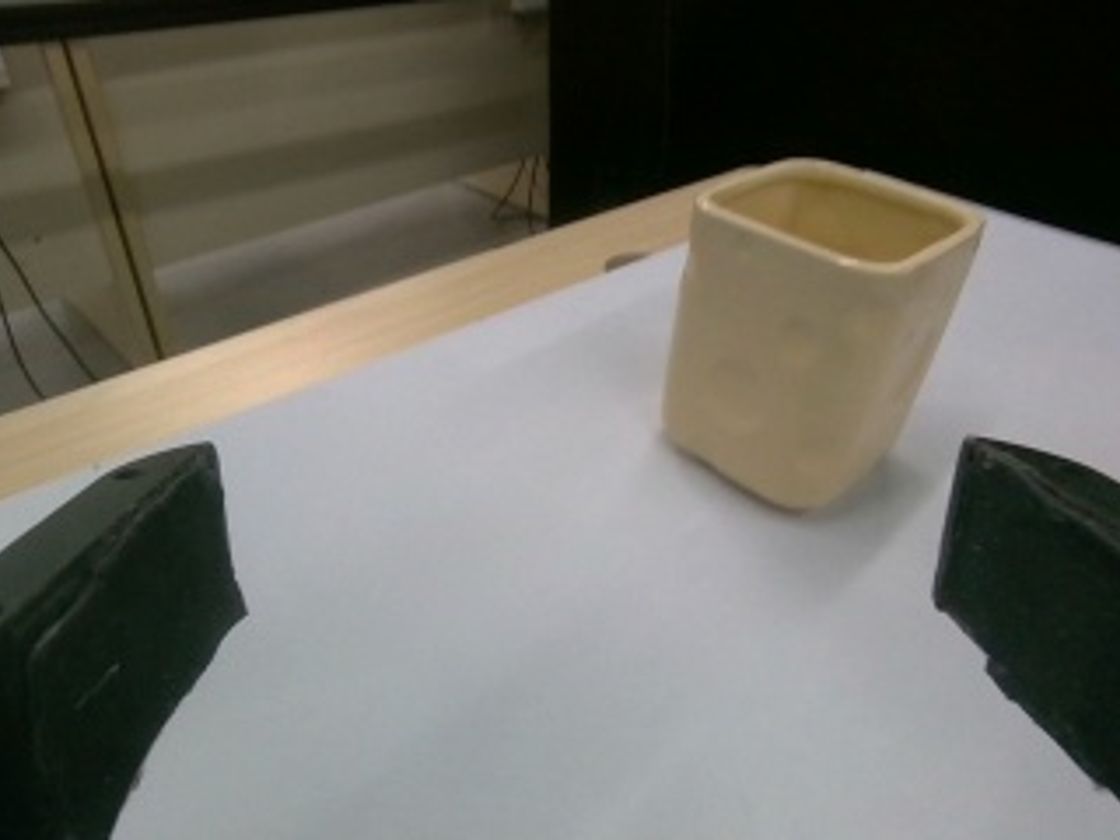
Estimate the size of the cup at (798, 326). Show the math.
Actual span ~ 13.0 cm
Edge pixels: (740, 483), (857, 172)
Span in the image = sqrt((857 - 740)**2 + (483 - 172)**2) = 332 px
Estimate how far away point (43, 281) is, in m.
1.27
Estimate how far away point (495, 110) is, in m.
1.72
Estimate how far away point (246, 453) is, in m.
0.32
